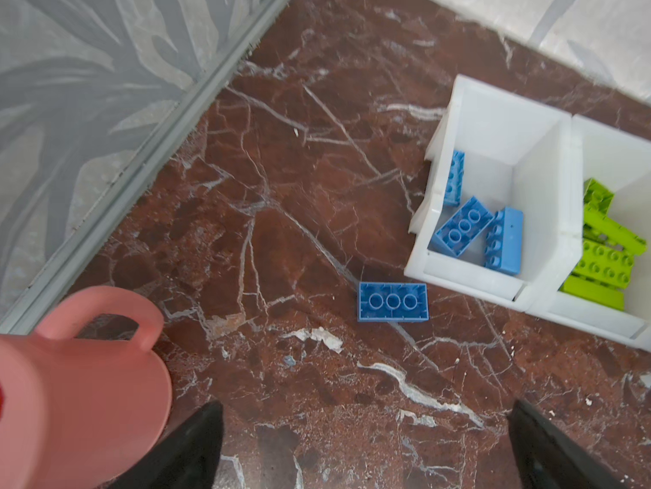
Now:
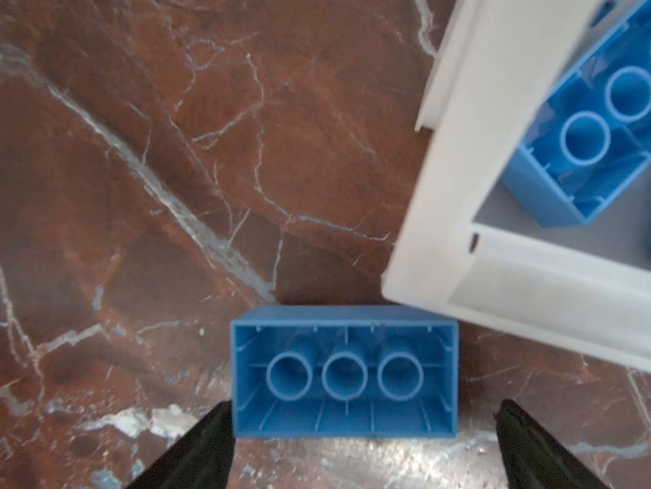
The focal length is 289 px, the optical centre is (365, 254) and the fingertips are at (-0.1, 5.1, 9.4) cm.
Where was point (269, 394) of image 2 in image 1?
[369, 306]
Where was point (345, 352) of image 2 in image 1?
[393, 293]
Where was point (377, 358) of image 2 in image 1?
[402, 295]
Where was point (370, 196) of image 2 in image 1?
[394, 252]
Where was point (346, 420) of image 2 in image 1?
[393, 316]
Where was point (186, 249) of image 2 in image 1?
[329, 268]
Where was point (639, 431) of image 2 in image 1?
[492, 337]
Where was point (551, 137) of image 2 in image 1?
[446, 235]
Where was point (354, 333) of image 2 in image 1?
[393, 291]
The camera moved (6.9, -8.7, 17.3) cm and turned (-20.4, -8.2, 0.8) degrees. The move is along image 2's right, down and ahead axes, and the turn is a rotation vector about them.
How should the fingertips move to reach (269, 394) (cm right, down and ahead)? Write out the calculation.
Match in image 1: (369, 306)
Lens distortion: small
Corrected for the turn = (369, 306) rotated by (20.4, 8.2, -0.8) degrees = (411, 201)
Parallax in y = 201 - 394 = -193 px
Pixels from centre = 201 - 254 = -53 px
Depth = (focal length × move down - pixels from centre × move ahead) / parallax = (289 × (-8.7) - (-53) × 17.3) / (-193) = (-2514.3 - (-916.9)) / (-193) = -1597.4 / (-193) = 8.3 cm
Right of the camera ≈ -2.7 cm
Down from the camera ≈ 3.7 cm
From the fingertips = (right, down, depth) - fingertips = (-2.7, 3.7, 8.3) - (-0.1, 5.1, 9.4) = (-2.6, -1.4, -1.1) cm
Is that point where the fingertips would close? maybe
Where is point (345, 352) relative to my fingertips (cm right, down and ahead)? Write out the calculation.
Match in image 1: (393, 293)
Lens distortion: small
Corrected for the turn = (393, 293) rotated by (20.4, 8.2, -0.8) degrees = (437, 188)
Parallax in y = 188 - 352 = -164 px
Pixels from centre = 188 - 254 = -66 px
Depth = (focal length × move down - pixels from centre × move ahead) / parallax = (289 × (-8.7) - (-66) × 17.3) / (-164) = (-2514.3 - (-1141.8)) / (-164) = -1372.5 / (-164) = 8.4 cm
Right of the camera ≈ -0.6 cm
Down from the camera ≈ 2.6 cm
From the fingertips = (right, down, depth) - fingertips = (-0.6, 2.6, 8.4) - (-0.1, 5.1, 9.4) = (-0.5, -2.5, -1.0) cm
Is that point where the fingertips would close? no
